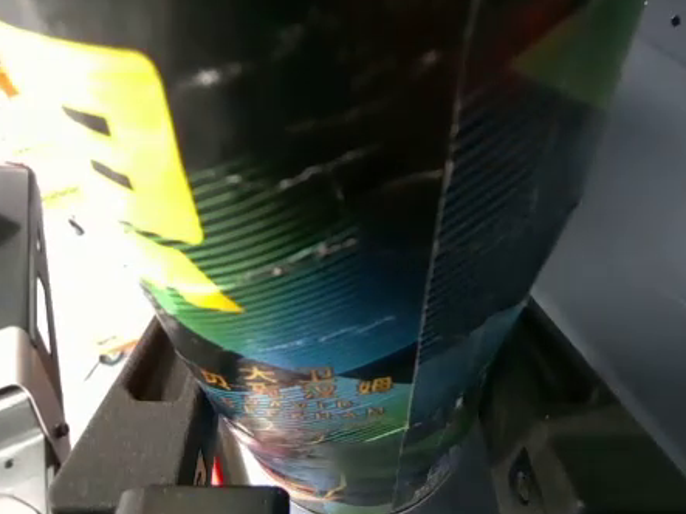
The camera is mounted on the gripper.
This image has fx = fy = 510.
(1) At what distance from the camera does the spot at (665,22) appear, in centimetres? Number only.
Solution: 31.4
(2) Camera distance of the spot at (620,285), in centimetres? Number only.
Solution: 21.6
(3) Which is closer: the spot at (612,194), the spot at (612,359)?
Solution: spot at (612,359)
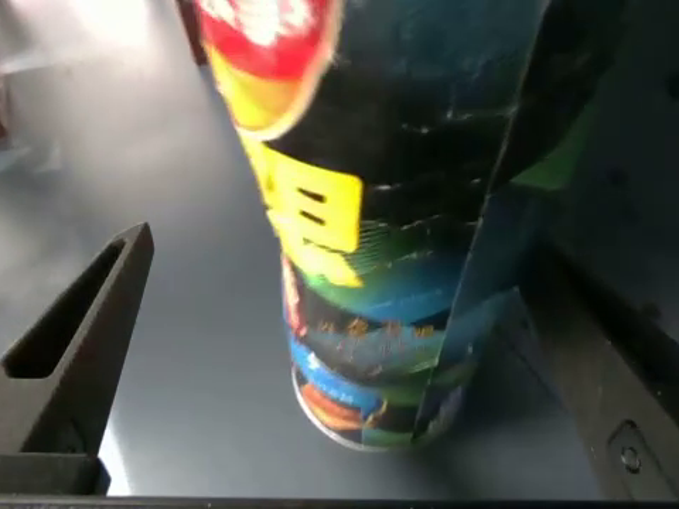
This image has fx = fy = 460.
(4) At what distance from the camera does the spot at (560,314) appear, in centimetres? Number only.
Solution: 10.3
(5) Camera distance of the spot at (463,330), in centimetres? Number only.
Solution: 11.7
(6) Which is closer: the spot at (163,386), the spot at (420,259)?
Solution: spot at (420,259)
